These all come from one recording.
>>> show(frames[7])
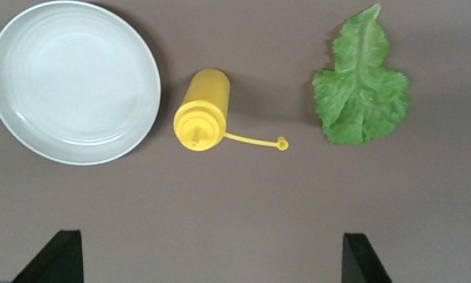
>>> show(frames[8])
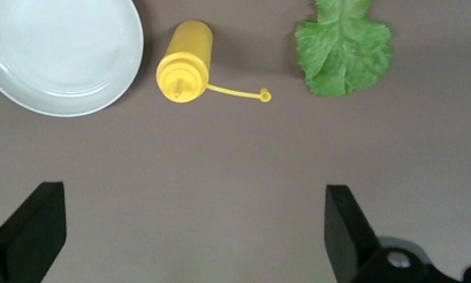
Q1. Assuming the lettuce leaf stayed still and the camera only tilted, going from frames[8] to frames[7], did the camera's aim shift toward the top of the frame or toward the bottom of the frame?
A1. Toward the top of the frame.

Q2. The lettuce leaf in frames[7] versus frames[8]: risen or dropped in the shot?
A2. Dropped.

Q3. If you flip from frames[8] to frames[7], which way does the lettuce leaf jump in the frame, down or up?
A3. Down.

